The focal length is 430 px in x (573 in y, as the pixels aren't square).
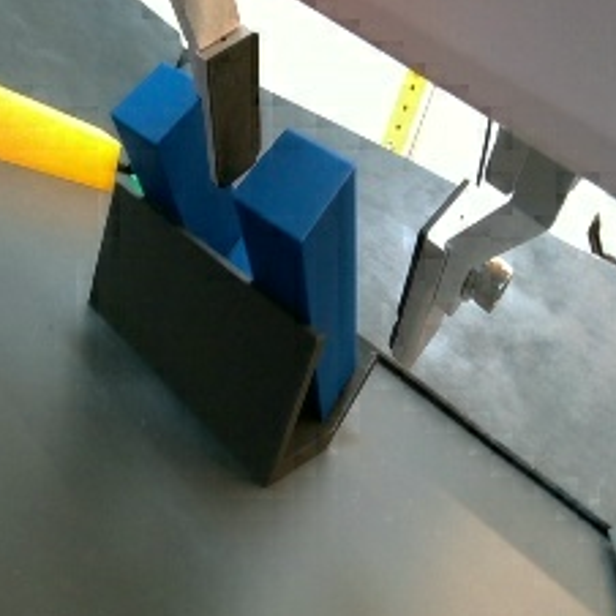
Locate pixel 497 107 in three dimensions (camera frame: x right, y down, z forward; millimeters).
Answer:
(30, -24, 70)

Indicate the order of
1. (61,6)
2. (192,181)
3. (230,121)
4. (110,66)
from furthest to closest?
(110,66) > (61,6) > (192,181) > (230,121)

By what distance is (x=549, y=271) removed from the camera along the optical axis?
414 millimetres

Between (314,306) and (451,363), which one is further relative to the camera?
(451,363)

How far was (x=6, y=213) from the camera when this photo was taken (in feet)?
0.810

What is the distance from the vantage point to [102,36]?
51.3cm

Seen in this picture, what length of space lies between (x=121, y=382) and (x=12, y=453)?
55 millimetres

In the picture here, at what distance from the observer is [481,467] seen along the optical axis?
29.4cm

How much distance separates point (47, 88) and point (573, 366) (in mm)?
543

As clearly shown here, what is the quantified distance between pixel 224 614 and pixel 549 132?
107mm

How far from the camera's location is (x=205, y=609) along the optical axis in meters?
0.106

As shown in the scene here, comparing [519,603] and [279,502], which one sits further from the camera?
[519,603]

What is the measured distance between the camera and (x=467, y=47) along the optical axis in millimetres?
69

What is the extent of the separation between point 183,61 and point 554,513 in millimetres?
633

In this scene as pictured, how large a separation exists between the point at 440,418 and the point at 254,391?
0.221 metres

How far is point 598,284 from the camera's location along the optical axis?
15.88 inches

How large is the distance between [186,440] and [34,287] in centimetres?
10.0

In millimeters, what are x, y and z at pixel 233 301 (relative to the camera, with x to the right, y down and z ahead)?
(-30, -2, 167)

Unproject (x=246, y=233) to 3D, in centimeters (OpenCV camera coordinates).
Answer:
(-2.1, -1.9, 14.8)

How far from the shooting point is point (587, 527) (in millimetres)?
300

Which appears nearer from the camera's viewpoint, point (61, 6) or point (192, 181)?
point (192, 181)

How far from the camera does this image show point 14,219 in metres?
0.245

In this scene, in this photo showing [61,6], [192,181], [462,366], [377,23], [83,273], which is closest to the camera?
[377,23]
